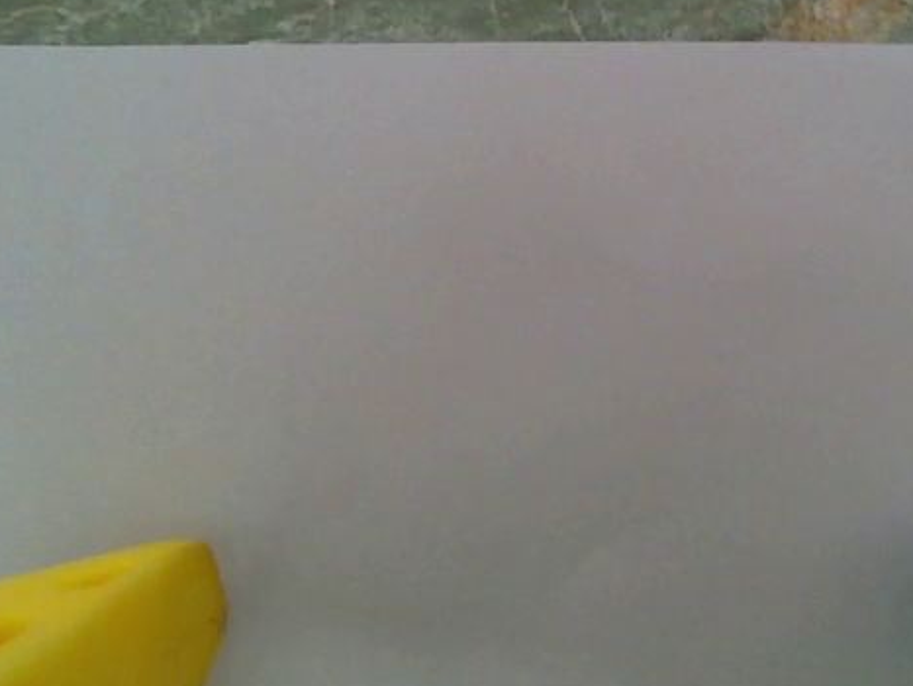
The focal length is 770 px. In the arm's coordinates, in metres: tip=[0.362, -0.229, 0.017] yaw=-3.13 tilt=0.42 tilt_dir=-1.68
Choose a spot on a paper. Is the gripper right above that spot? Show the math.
Paper: pixel (588, 391)
Going straight down, the gripper lands at: (576, 565)
Error right in the image ≈ 0.002 m
Error up in the image ≈ 0.023 m
Image right, in the arm's axes = (cos(yaw), sin(yaw)) = (cos(-3.13), sin(-3.13)) = (-1.000, -0.012)
Image up, in the arm's axes = (-sin(yaw), cos(yaw)) = (0.012, -1.000)
Move = error right × image right + error up × image up = 0.002 × (-1.000, -0.012) + 0.023 × (0.012, -1.000) = (-0.002, -0.023) m
Target = tip + move = (0.362, -0.229) + (-0.002, -0.023) = (0.360, -0.252) m
Length of the move = √((-0.002)² + (-0.023)²) = 0.023 m
Lined up (within 0.02 m)? 0.023 ≥ 0.02, so no
